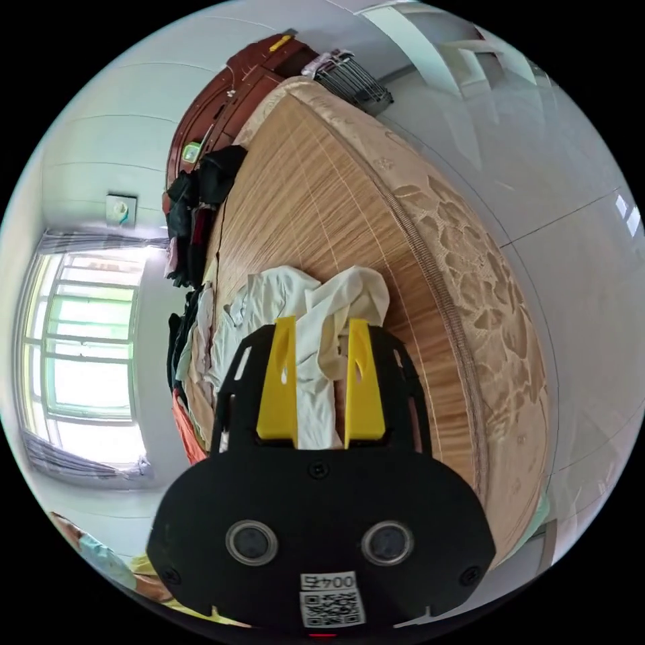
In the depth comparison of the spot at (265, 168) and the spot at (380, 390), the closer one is the spot at (380, 390).
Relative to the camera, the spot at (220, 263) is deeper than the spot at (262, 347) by 625 mm.
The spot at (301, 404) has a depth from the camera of 259 mm.
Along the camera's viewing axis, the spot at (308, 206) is 289 mm out.
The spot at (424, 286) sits 155 mm from the camera.
